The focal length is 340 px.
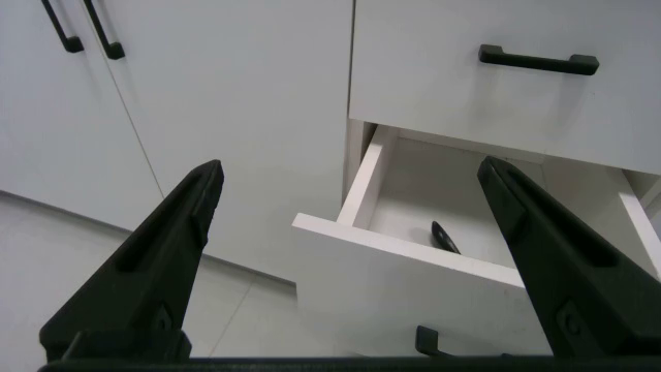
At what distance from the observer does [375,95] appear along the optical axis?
416mm

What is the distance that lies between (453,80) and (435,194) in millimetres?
247

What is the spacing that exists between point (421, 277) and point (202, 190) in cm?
24.2

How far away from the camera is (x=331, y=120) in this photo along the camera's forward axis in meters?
0.456

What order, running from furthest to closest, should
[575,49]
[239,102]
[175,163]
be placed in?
[175,163]
[239,102]
[575,49]

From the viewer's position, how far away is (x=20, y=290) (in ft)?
2.645

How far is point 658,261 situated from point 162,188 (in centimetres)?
73.5

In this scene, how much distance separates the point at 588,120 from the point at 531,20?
5.05 inches

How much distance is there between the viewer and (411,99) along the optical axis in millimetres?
406

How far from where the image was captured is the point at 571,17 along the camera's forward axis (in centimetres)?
31.2

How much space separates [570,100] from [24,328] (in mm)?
1075

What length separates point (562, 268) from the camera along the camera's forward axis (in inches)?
3.34

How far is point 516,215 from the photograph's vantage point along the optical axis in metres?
0.105

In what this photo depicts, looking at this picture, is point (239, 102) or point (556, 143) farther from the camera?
point (239, 102)

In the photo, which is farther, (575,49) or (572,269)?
(575,49)

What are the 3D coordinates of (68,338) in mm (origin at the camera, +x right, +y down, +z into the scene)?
(-48, 27, 63)

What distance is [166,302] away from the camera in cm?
8.2

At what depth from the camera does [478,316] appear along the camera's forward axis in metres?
0.315

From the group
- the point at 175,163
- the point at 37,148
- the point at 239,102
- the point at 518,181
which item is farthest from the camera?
the point at 37,148

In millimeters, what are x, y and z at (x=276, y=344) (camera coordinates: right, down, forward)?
(-101, 309, 688)

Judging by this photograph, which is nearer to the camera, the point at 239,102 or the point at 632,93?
the point at 632,93

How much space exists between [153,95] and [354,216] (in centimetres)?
37.7

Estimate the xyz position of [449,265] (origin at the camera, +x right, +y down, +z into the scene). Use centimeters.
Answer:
(10.4, 6.2, 28.5)
